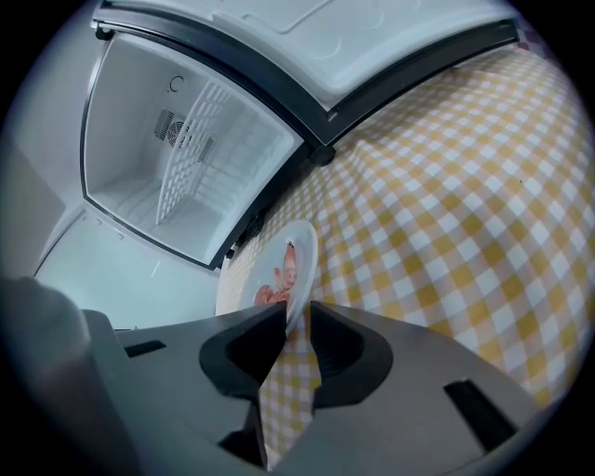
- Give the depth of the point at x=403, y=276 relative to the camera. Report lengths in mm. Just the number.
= 67
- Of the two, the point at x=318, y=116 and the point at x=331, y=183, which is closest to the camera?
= point at x=318, y=116
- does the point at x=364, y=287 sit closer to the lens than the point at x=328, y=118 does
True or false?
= True.
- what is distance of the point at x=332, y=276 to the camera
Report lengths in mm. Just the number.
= 109
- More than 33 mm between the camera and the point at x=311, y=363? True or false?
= True.
